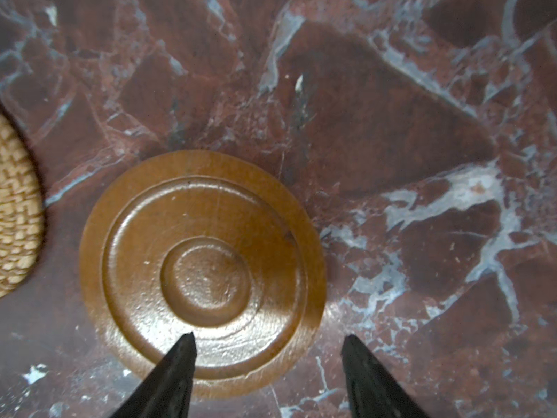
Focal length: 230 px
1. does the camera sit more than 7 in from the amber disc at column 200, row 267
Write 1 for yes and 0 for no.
0
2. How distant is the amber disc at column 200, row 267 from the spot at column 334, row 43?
4.1 in
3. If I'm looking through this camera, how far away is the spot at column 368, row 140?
4.1 in
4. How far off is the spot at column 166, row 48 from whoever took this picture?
3.7 in
